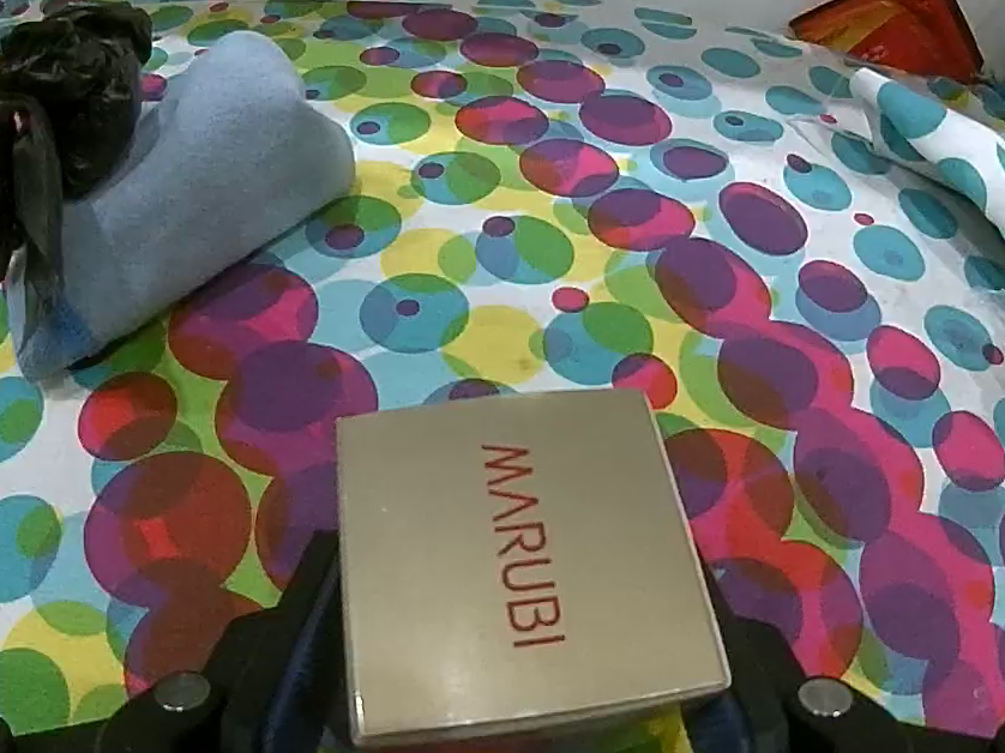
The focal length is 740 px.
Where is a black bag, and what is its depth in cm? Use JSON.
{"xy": [60, 104], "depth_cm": 12.5}
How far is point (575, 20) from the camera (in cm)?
27.3
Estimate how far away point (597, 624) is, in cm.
8.0
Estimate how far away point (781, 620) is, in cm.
12.4
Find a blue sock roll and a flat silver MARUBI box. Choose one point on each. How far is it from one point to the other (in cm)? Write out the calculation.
Blue sock roll: at (204, 200), depth ≈ 15.1 cm
Flat silver MARUBI box: at (516, 560), depth ≈ 8.5 cm
Offset in the image plane ≈ 8.9 cm
Depth offset = 15.1 - 8.5 = 6.6 cm
Straight-line distance = sqrt(offset in the image plane^2 + depth offset^2) = sqrt(8.9^2 + 6.6^2) = 11.1 cm
